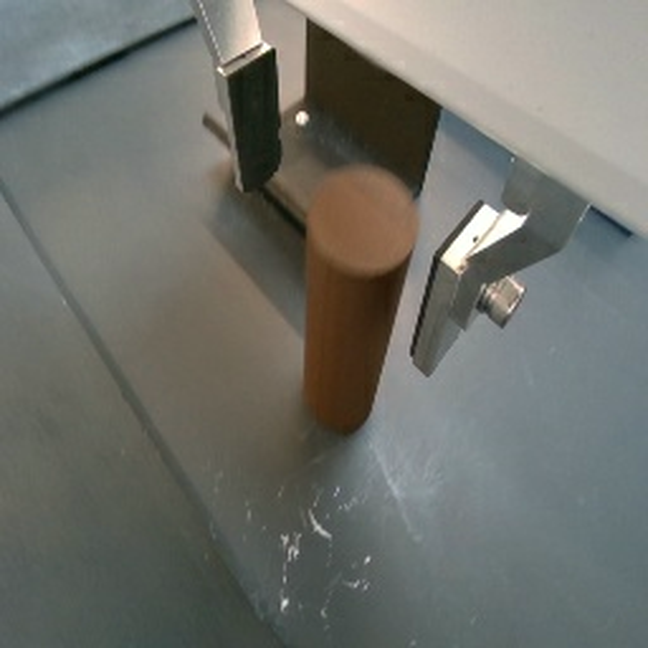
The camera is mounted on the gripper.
How much distance lies between pixel column 269, row 603 and pixel column 322, row 540, point to point?
a: 4.7 centimeters
b: 3.2 centimeters
b
Where along the depth axis is pixel column 548, row 317, counting from the camera?
a: 25.0 centimeters
b: 39.5 centimeters
a
Depth to pixel column 269, row 603, please.
a: 11.4 centimeters
b: 27.3 centimeters
c: 17.6 centimeters
d: 42.4 centimeters
c
Pixel column 36, row 320 is how far from the camera?
a: 20.4 centimeters
b: 10.1 centimeters
a
Does pixel column 593, row 421 lie farther from the camera than pixel column 272, row 211?
a: No
b: Yes
a
depth check: pixel column 244, row 122 vs pixel column 322, row 540, which is farther
a: pixel column 244, row 122
b: pixel column 322, row 540
b
Please compute the straight-line distance between pixel column 36, row 320 and pixel column 548, row 317.
a: 271.5 centimeters
b: 29.7 centimeters
c: 129.8 centimeters
d: 62.0 centimeters
b
